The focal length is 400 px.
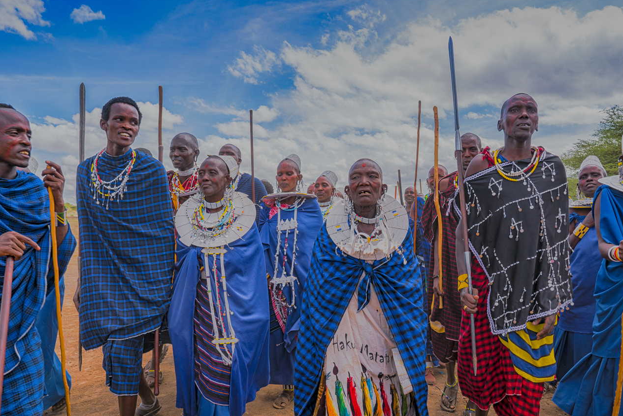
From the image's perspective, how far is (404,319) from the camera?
2.69 meters

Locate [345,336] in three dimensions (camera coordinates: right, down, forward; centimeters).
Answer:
(24, 90, 276)

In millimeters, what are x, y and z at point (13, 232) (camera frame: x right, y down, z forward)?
(-1632, 142, 2273)

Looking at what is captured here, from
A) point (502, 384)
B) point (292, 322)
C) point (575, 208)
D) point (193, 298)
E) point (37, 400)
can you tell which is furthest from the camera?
point (575, 208)

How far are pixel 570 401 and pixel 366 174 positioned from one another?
9.42 feet

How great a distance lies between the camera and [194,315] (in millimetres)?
3321

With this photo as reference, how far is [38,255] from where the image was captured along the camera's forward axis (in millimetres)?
2622

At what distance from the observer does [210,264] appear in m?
3.40

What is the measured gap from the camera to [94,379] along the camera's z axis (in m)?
5.00

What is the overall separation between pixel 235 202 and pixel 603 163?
826 inches

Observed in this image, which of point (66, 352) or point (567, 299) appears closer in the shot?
point (567, 299)

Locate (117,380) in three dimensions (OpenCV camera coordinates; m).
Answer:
(-1.50, 1.35, 3.10)

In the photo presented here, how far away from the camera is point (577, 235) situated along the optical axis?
453 centimetres

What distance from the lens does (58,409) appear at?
13.3 feet

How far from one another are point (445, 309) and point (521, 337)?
4.56 feet

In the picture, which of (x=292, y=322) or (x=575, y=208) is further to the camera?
(x=575, y=208)

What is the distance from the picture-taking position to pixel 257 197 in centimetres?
568

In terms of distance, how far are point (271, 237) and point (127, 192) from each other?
1.73m

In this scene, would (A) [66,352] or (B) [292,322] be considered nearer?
(B) [292,322]

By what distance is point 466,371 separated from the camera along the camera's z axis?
3.08 m

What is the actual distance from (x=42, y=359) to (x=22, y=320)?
10.4 inches

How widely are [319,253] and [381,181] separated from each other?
2.31ft

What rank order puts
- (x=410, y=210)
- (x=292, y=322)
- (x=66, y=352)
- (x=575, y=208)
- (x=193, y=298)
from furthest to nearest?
(x=410, y=210) > (x=66, y=352) > (x=575, y=208) > (x=292, y=322) > (x=193, y=298)
